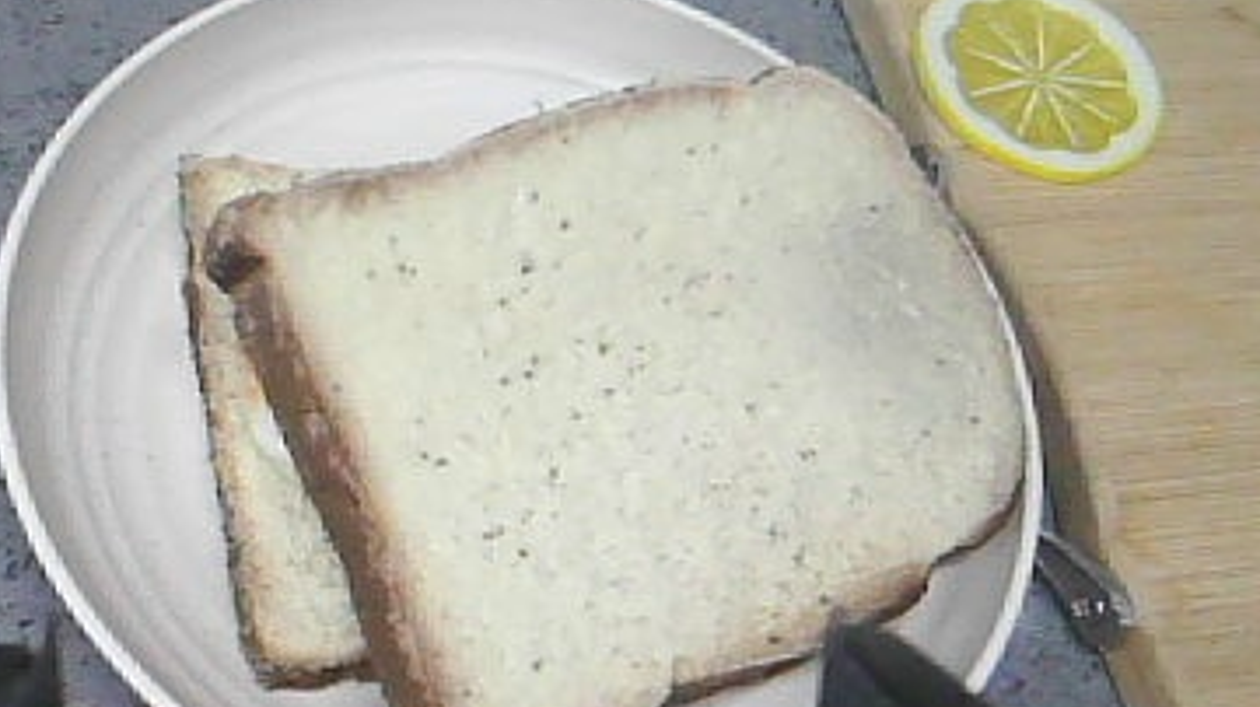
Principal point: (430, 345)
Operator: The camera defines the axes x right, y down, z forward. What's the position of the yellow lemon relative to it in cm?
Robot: [13.9, -6.2, 39.5]
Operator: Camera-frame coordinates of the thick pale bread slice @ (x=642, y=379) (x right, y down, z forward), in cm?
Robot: [3.7, 0.6, 30.1]
